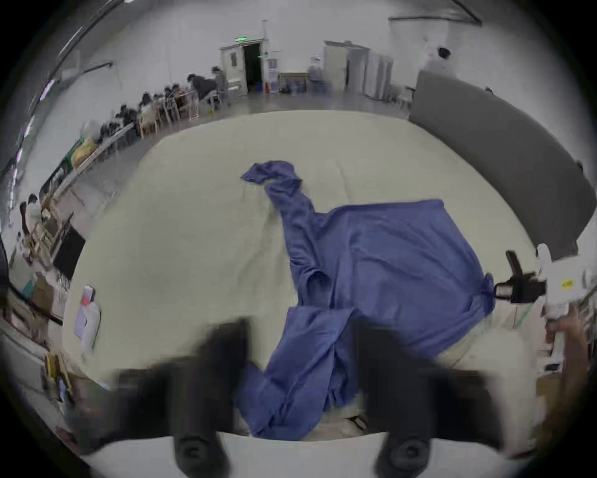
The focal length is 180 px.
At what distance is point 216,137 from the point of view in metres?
0.760

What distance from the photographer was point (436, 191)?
1.553ft

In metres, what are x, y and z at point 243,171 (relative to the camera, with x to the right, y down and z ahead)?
(-0.177, -0.220, 0.526)

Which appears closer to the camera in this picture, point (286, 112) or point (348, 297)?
point (348, 297)

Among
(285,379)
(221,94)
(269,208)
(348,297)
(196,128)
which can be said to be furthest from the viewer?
(221,94)

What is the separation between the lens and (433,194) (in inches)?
18.22

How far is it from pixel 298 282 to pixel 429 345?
0.894 feet

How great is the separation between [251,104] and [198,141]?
406.2 centimetres

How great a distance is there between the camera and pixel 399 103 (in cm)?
397.1

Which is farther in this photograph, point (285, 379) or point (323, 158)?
point (323, 158)

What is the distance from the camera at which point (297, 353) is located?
0.733 feet

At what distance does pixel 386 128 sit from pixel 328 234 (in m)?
0.947

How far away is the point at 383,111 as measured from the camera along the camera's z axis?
3392mm

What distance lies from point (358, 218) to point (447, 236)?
25.4 cm

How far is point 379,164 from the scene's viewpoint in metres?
0.548

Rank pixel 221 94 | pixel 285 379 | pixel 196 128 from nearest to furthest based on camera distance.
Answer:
pixel 285 379 < pixel 196 128 < pixel 221 94

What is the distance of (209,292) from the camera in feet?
0.959

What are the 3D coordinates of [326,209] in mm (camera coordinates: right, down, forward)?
(67, -71, 412)

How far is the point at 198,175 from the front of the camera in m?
0.530

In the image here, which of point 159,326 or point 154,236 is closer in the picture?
point 159,326

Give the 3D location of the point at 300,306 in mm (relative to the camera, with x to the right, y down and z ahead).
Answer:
(3, 109, 273)

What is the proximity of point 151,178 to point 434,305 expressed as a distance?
103.2cm

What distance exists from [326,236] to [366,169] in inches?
12.70
